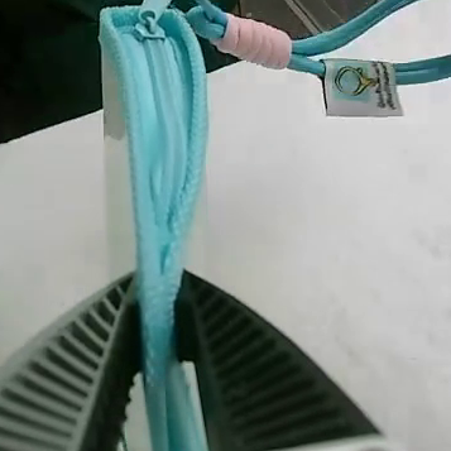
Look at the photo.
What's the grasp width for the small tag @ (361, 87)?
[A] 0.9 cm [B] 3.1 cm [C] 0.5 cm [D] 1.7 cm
[B] 3.1 cm
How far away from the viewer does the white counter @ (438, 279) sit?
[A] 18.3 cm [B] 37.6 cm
[B] 37.6 cm
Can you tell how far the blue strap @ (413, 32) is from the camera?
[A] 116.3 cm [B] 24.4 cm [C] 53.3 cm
[C] 53.3 cm
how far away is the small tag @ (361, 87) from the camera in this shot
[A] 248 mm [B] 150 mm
[A] 248 mm
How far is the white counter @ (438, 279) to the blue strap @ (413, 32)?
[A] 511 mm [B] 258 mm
[B] 258 mm
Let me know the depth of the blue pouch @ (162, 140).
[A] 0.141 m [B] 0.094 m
[A] 0.141 m
